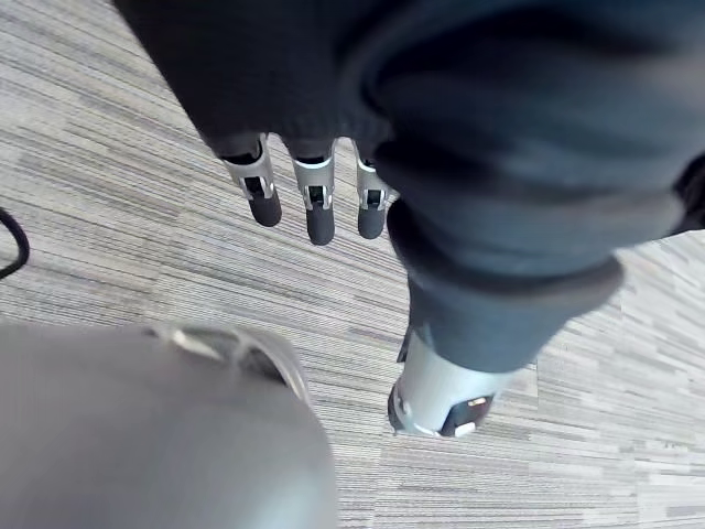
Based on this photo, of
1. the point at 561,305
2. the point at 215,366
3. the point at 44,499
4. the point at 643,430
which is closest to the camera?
the point at 561,305

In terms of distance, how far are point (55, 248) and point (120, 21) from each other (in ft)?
1.35

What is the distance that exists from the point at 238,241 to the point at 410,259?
56.7 centimetres

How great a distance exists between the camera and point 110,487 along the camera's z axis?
0.454 feet

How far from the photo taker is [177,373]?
187 millimetres

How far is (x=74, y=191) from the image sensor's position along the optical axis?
0.49m

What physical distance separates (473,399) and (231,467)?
134 mm

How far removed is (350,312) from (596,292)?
60.7 centimetres

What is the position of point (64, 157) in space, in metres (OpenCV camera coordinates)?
(-0.450, -0.185, 0.495)

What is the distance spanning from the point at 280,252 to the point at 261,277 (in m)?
0.06

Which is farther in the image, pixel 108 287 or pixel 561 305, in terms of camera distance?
pixel 108 287

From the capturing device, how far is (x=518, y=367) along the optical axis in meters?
0.10

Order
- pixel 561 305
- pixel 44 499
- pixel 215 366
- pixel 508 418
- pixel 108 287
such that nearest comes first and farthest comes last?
pixel 561 305 → pixel 44 499 → pixel 215 366 → pixel 108 287 → pixel 508 418

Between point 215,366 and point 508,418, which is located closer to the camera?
point 215,366

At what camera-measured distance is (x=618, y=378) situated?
1.03 metres

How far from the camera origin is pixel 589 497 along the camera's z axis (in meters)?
0.87

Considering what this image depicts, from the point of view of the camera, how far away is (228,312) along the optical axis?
55.8 centimetres

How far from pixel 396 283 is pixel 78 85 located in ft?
2.13

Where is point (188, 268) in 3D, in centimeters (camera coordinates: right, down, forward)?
(-28.5, -1.7, 54.3)

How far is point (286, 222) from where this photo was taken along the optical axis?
63.5 centimetres

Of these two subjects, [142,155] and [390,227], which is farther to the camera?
[142,155]

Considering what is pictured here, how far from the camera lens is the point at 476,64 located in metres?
0.04

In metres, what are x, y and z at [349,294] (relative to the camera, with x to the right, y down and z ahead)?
(-0.025, 0.033, 0.669)
